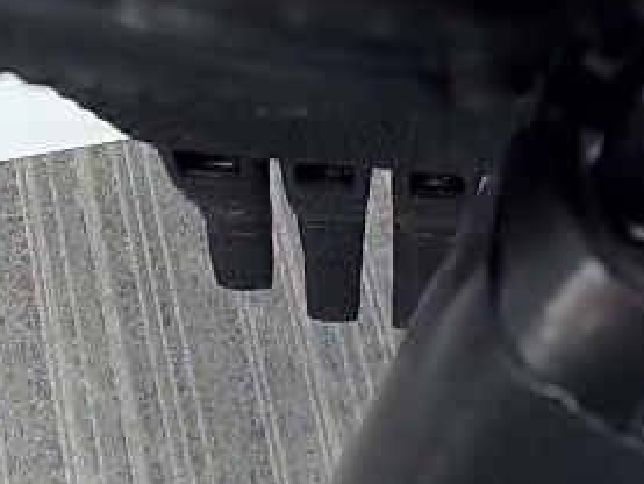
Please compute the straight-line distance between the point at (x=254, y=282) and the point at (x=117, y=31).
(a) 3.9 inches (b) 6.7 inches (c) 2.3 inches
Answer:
a
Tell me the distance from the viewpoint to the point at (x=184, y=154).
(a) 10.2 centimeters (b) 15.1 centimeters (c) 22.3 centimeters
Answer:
a
